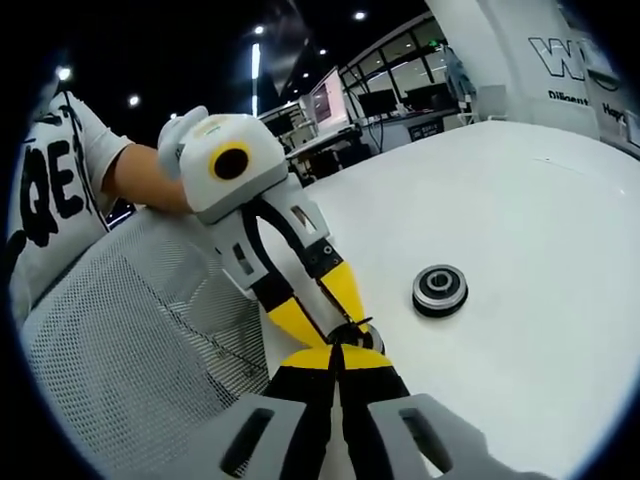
**Question:** Can you tell how far the surface at (316, 240) is from the camera? (Unit: centimetres)
**Answer:** 14.6 centimetres.

**Question:** Assess if the surface at (146, 220) is at a larger distance from the camera than the surface at (232, 131). (Y/N)
**Answer:** Y.

**Question:** What distance is the surface at (344, 291) from the camera at? (Unit: centimetres)
**Answer:** 13.4 centimetres.

